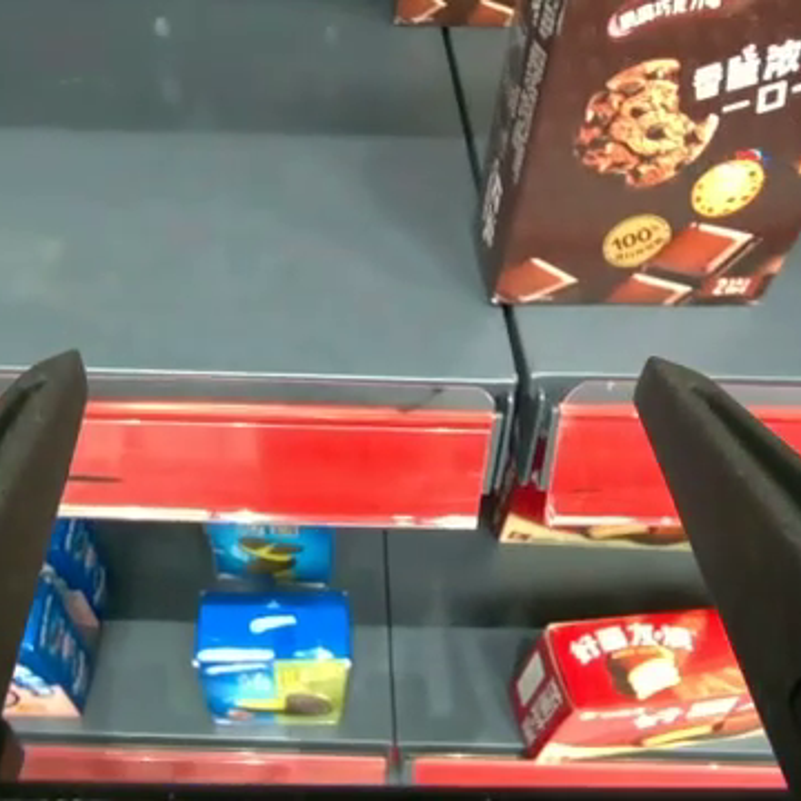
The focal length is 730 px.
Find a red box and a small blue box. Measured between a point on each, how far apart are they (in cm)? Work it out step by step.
Red box: pixel (626, 686), depth ≈ 45.4 cm
Small blue box: pixel (270, 635), depth ≈ 46.1 cm
Difference across the image ≈ 22.5 cm
Depth difference = 46.1 - 45.4 = 0.7 cm
Straight-line distance = √(difference across the image² + depth difference²) = √(22.5² + 0.7²) = 22.5 cm
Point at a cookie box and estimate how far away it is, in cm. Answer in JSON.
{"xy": [686, 112], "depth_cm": 18.7}
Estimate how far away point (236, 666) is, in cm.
46.2
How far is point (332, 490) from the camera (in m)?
0.23
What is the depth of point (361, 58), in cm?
35.5
